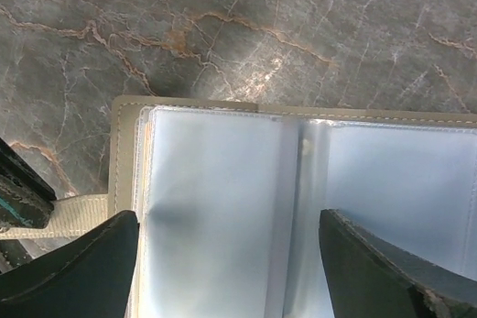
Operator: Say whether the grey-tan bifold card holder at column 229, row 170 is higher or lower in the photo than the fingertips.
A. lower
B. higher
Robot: B. higher
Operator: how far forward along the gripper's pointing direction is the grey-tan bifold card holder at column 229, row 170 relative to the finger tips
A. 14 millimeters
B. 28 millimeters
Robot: A. 14 millimeters
